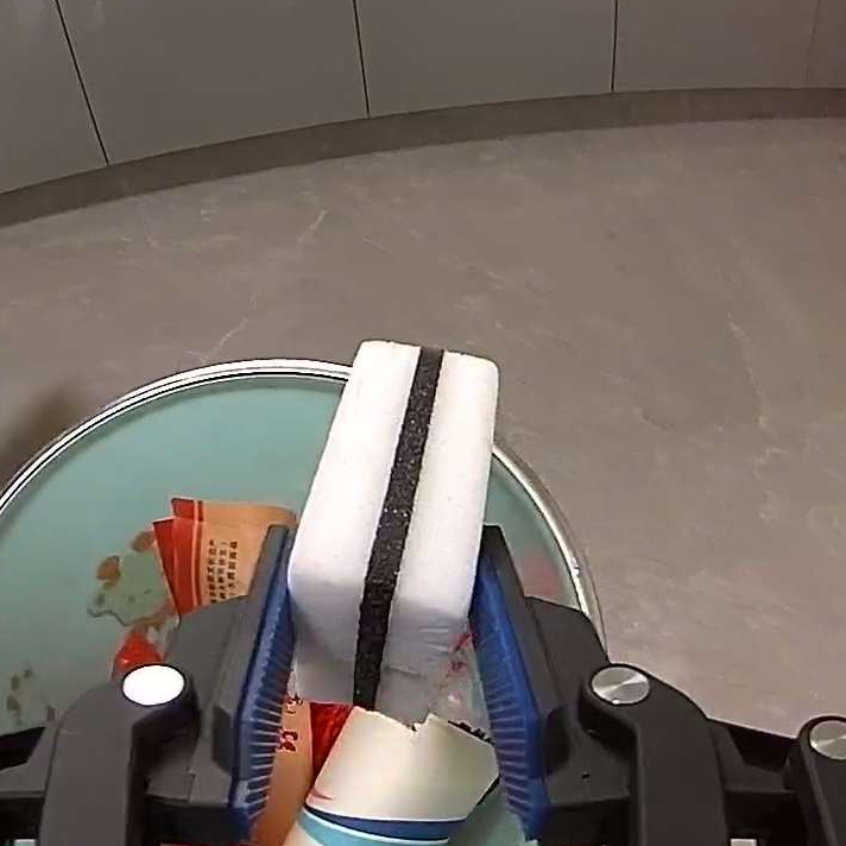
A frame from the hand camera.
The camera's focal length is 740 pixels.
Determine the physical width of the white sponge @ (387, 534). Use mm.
Roughly 26 mm.
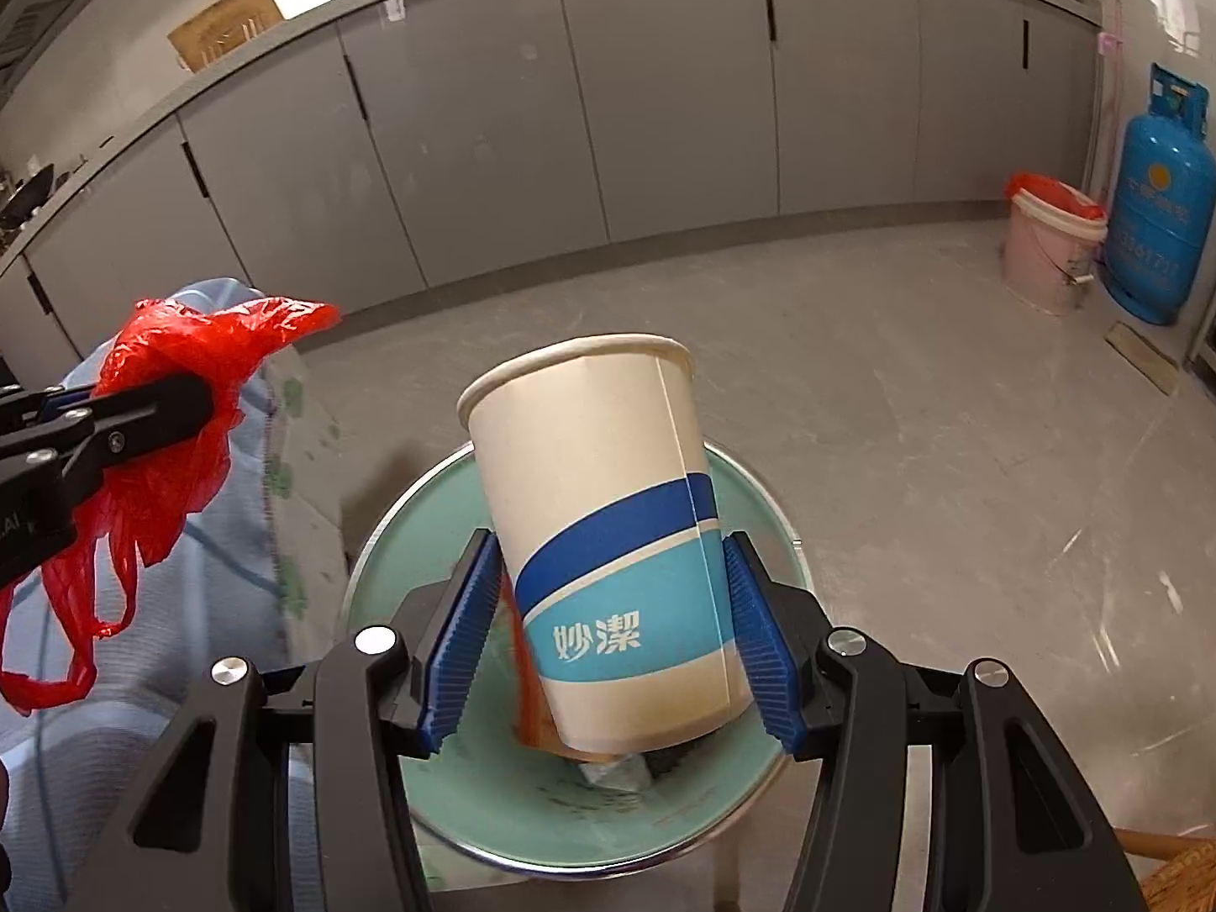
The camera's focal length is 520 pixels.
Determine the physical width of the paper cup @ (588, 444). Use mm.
Roughly 46 mm.
